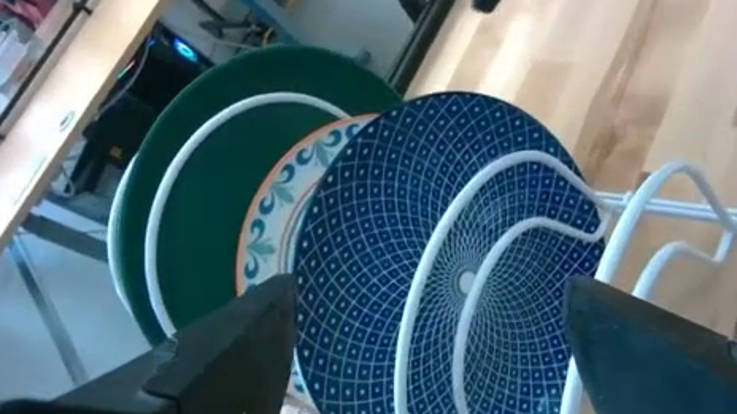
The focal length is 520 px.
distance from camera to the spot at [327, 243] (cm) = 24.7
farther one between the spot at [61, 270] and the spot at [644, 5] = spot at [61, 270]
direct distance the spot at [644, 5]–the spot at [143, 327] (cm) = 45.0
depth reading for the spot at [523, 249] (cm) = 28.4
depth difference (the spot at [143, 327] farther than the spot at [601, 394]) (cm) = 19.6
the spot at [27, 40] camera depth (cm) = 217.4
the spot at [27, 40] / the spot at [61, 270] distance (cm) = 148.0
